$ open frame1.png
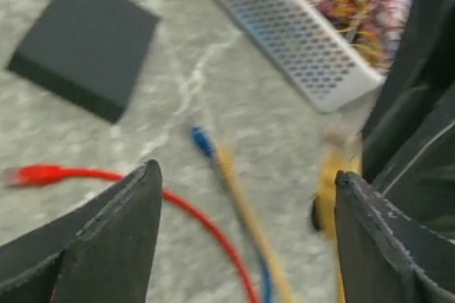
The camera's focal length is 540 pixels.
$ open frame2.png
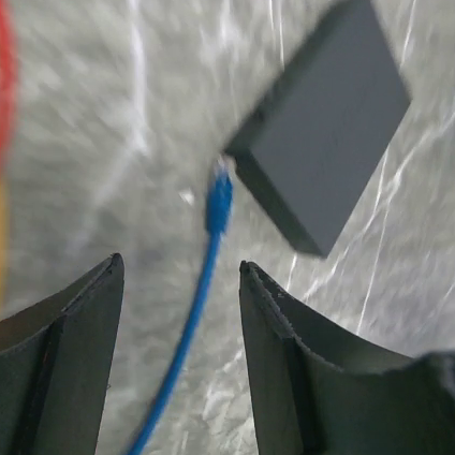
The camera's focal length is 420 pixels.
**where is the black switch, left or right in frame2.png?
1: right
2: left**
1

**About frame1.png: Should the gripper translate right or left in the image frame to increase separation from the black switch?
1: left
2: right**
2

